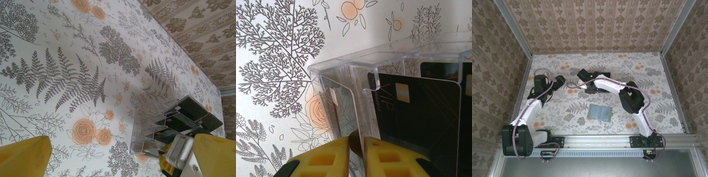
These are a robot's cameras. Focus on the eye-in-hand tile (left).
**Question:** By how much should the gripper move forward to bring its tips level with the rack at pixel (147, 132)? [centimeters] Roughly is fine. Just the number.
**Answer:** 16

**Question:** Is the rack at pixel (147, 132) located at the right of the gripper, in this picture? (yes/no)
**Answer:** yes

